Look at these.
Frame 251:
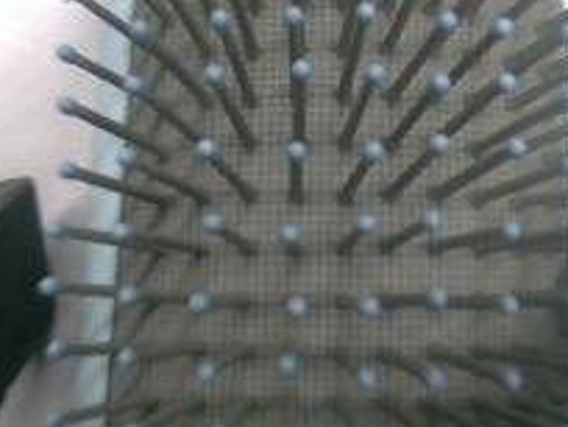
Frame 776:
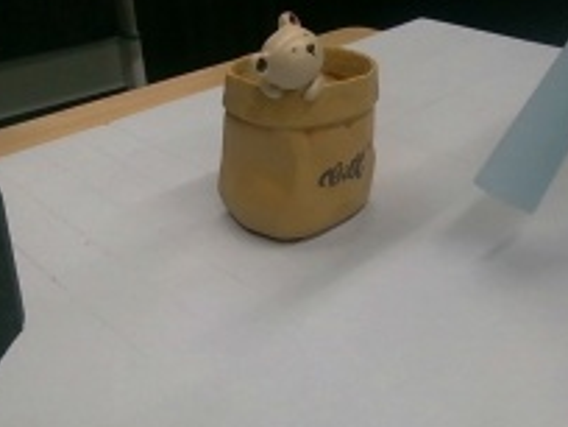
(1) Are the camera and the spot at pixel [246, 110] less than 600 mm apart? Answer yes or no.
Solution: yes
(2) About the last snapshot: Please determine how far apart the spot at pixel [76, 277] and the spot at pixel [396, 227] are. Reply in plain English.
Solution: The spot at pixel [396, 227] lies at a distance from the spot at pixel [76, 277] of about 163 mm.
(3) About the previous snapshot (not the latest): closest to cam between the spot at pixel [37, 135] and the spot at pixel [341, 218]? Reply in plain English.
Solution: Weighing the spot at pixel [37, 135] against the spot at pixel [341, 218] for camera distance, the nearer is the spot at pixel [341, 218].
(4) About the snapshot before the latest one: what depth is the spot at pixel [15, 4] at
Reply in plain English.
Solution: The distance from the camera to the spot at pixel [15, 4] is 101 mm.
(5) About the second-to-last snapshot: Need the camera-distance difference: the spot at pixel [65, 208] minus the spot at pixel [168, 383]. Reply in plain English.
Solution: The depth gap between the spot at pixel [168, 383] and the farther spot at pixel [65, 208] is 21 mm.
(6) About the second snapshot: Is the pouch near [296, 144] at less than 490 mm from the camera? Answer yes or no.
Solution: yes
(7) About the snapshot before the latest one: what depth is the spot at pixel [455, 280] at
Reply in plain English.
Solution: The z-distance from the camera to the spot at pixel [455, 280] is 77 mm.
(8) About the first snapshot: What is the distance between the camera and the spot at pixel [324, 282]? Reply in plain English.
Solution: The spot at pixel [324, 282] lies at roughly 77 mm from the camera.
